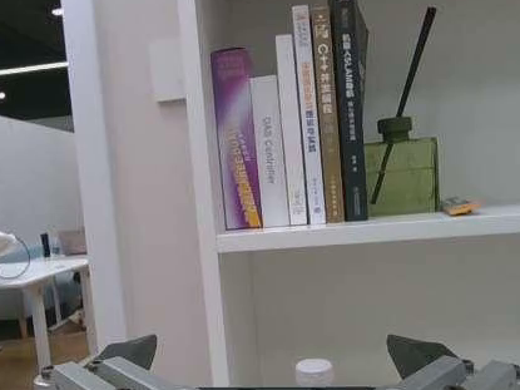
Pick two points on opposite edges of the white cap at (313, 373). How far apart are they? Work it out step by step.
True size: about 3.7 cm
Opposite edges: (296, 373), (332, 373)
Apparent size = 332 - 296 = 36 px
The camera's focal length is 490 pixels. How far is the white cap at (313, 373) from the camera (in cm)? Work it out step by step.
Depth = focal length * true size / apparent size = 490 * 3.7 / 36 = 50.4 cm
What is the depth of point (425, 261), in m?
0.722
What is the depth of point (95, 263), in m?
0.790
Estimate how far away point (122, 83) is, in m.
0.767
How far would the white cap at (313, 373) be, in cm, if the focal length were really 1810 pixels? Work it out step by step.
Depth = focal length * true size / apparent size = 1810 * 3.7 / 36 = 186.0 cm
